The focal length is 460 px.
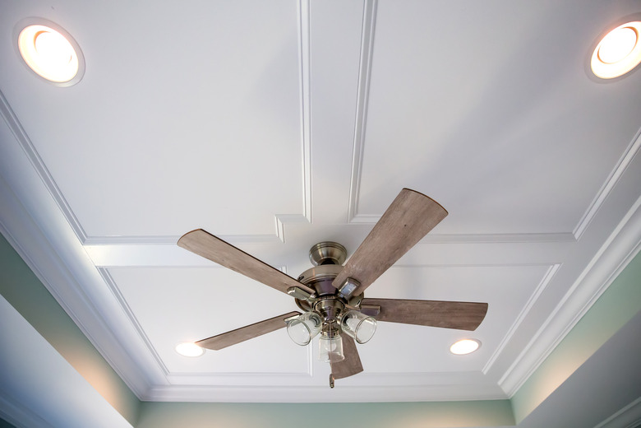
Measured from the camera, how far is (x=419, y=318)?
1.50m

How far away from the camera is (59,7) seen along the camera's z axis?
1.12 metres

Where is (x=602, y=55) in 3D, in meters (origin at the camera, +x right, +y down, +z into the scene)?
(0.75, -0.42, 1.22)

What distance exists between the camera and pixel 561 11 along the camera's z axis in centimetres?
113

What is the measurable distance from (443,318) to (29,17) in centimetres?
144

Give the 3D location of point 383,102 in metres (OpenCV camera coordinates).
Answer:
(0.18, -0.32, 1.32)

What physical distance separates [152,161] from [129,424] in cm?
172

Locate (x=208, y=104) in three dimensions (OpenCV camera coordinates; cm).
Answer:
(-32, -31, 132)

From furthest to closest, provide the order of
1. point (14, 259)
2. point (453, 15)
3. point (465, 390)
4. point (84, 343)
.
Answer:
1. point (465, 390)
2. point (84, 343)
3. point (14, 259)
4. point (453, 15)

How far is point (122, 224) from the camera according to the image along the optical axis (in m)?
1.67

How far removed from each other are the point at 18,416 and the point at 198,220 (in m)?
1.55

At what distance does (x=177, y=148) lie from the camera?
4.70 ft

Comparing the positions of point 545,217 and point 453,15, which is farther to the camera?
point 545,217

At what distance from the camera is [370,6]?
3.67 ft

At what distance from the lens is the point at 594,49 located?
1196 mm

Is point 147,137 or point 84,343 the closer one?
point 147,137

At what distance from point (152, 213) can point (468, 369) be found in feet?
6.11

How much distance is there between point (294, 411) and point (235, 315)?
952 millimetres

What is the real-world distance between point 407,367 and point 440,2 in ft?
6.30

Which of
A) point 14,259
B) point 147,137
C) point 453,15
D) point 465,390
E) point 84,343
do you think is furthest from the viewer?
point 465,390

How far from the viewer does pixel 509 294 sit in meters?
1.95

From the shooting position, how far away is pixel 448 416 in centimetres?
264

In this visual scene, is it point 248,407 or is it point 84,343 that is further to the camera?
point 248,407
